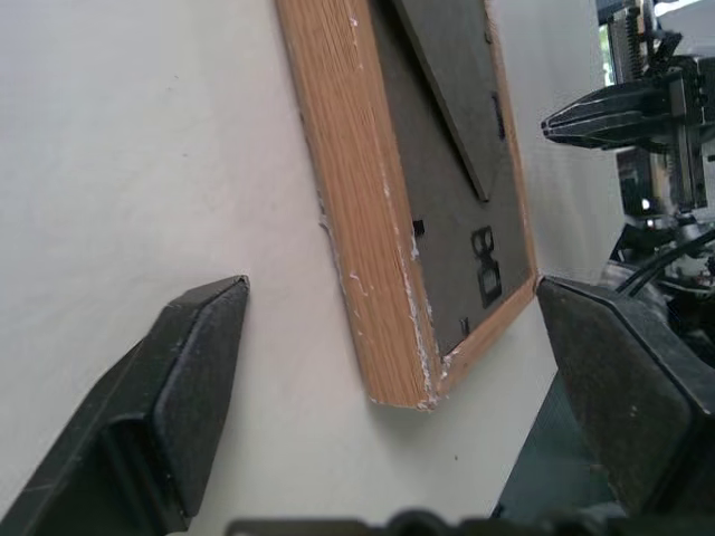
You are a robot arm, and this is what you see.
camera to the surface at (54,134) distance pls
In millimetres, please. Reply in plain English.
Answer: It's 74 mm away.
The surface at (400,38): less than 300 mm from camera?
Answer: yes
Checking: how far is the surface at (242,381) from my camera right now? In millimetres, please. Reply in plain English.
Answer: It's about 100 mm away.
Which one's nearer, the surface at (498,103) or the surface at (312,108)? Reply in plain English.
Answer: The surface at (312,108) is nearer.
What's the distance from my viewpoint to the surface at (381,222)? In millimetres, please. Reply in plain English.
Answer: 113 mm.
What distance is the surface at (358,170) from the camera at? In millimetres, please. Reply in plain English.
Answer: 114 mm from the camera.
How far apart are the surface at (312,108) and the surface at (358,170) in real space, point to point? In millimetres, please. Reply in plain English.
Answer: 21 mm or so.
